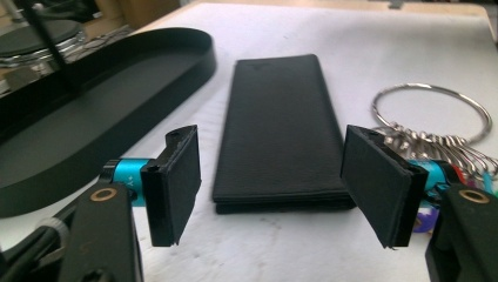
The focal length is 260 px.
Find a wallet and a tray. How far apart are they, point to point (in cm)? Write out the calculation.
Wallet: pixel (280, 126), depth ≈ 20.4 cm
Tray: pixel (176, 88), depth ≈ 25.4 cm
Gap in the image plane ≈ 10.5 cm
Depth gap = 25.4 - 20.4 = 5.0 cm
Total distance = sqrt(gap in the image plane^2 + depth gap^2) = sqrt(10.5^2 + 5.0^2) = 11.6 cm
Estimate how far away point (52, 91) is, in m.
0.290
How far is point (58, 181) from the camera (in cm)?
18.3
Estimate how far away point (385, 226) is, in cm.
7.8
